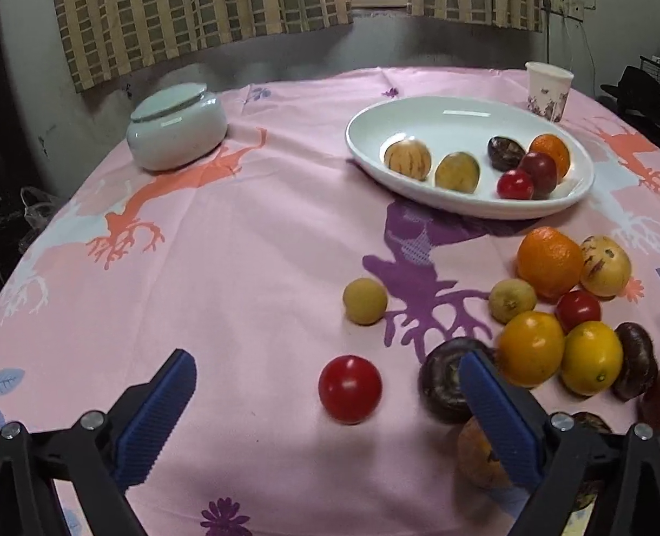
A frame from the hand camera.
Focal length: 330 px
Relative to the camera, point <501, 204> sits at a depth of 0.201 m.
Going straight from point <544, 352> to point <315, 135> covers 0.332 m.
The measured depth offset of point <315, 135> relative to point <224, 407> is 0.209 m.
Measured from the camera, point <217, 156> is 0.368 m away.
